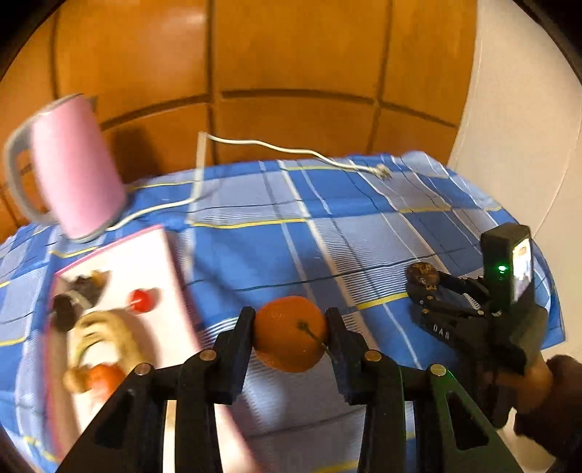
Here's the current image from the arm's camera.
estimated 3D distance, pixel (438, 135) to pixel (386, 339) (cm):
69.0
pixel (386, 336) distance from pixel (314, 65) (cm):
49.8
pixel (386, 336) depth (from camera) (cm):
20.2
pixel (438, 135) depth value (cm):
52.8
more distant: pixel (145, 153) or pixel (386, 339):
pixel (145, 153)
